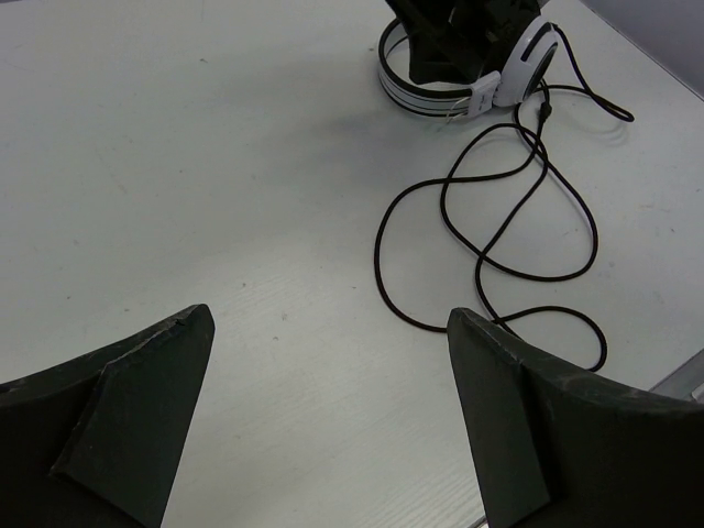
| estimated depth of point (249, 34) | 0.53 metres |
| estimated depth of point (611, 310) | 0.40 metres |
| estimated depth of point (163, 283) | 0.36 metres |
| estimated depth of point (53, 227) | 0.37 metres |
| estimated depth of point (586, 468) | 0.06 metres |
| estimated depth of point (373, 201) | 0.43 metres |
